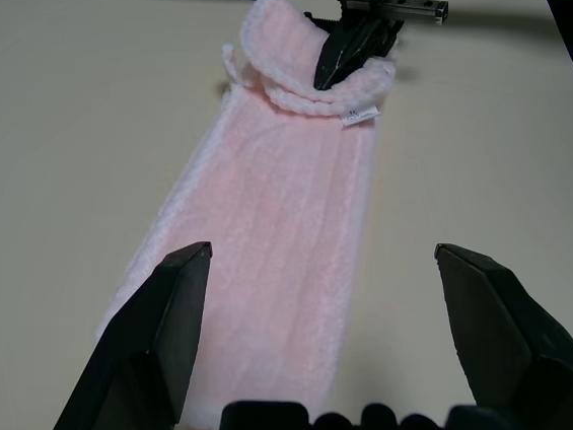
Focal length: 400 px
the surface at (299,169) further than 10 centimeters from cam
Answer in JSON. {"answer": true}
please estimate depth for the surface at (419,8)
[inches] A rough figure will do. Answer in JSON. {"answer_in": 12}
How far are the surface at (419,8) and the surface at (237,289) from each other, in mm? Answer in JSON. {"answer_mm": 249}
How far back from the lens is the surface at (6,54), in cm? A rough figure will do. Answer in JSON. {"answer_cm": 40}
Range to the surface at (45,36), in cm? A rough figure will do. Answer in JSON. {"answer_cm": 42}
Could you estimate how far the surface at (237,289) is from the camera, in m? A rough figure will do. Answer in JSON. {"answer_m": 0.21}
